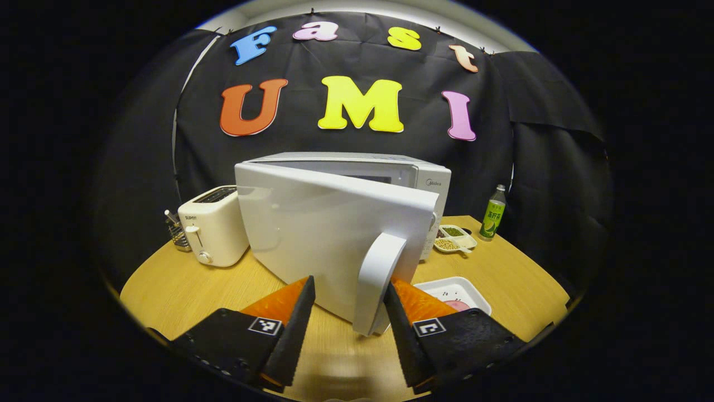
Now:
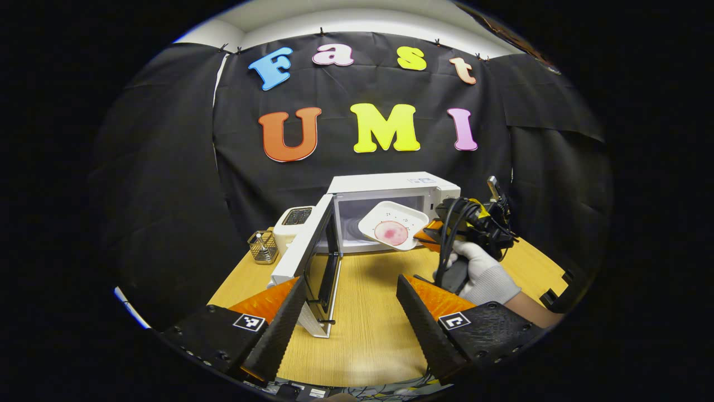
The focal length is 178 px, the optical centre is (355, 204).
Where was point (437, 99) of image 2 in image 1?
[429, 80]
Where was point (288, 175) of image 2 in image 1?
[239, 151]
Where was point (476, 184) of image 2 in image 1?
[470, 181]
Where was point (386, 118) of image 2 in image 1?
[363, 93]
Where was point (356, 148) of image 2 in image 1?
[321, 123]
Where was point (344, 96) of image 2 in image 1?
[318, 69]
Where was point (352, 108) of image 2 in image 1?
[324, 80]
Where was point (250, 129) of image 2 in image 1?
[212, 102]
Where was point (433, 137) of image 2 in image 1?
[421, 120]
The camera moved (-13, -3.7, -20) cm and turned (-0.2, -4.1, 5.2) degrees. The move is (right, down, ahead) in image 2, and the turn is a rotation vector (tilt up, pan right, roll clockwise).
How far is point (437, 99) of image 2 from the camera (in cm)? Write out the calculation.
In image 1: (429, 80)
Lens distortion: too large to triangulate
Depth ≈ 78.3 cm
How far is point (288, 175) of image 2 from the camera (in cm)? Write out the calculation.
In image 1: (239, 151)
Lens distortion: too large to triangulate
Depth ≈ 83.6 cm
